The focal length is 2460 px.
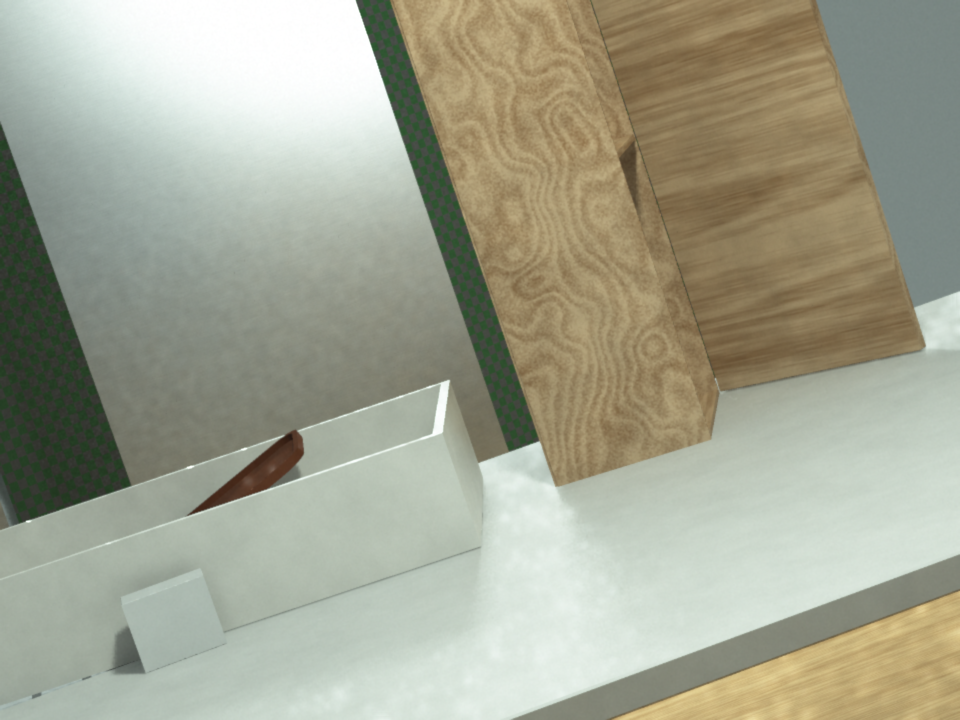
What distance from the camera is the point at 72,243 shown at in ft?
14.786

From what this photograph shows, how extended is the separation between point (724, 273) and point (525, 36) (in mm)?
422

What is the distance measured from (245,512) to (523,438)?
4.283 meters

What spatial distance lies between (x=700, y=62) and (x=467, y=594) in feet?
2.582

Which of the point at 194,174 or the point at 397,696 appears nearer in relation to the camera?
the point at 397,696

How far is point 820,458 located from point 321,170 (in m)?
2.372

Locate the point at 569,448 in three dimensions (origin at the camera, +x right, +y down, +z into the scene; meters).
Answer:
(0.095, 0.094, 2.610)

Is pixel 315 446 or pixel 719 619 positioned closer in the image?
pixel 719 619

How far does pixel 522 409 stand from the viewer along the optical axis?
264.10 inches

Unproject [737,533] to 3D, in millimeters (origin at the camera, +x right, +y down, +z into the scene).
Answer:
(221, 149, 2113)

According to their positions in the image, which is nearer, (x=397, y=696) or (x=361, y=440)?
(x=397, y=696)

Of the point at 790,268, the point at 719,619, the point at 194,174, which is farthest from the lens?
the point at 194,174

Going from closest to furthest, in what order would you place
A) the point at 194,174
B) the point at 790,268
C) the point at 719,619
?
the point at 719,619
the point at 790,268
the point at 194,174

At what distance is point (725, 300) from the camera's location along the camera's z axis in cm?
281.7

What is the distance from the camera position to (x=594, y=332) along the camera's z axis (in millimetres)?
2587

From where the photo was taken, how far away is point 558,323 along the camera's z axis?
2.590m

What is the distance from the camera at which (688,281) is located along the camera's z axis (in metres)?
2.840

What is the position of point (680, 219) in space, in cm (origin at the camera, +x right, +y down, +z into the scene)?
(23.0, -16.1, 282.1)

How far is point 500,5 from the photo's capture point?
8.346 feet

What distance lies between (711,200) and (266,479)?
601mm

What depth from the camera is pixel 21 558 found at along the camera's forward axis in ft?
9.296

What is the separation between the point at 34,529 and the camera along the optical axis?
2829 mm

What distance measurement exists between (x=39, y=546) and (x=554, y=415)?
2.124 feet
